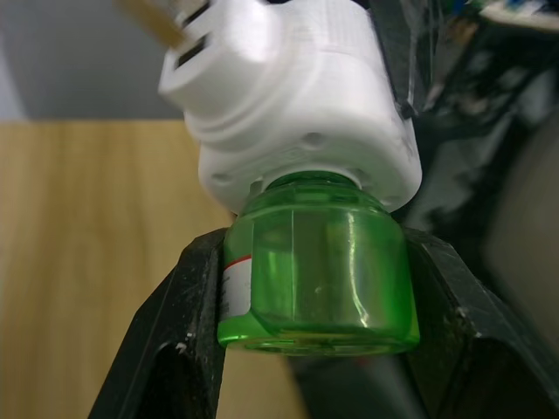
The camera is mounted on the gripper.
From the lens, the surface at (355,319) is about 2.4 inches away.
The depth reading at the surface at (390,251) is 2.8 inches.
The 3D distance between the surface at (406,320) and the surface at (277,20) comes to 2.7 inches.
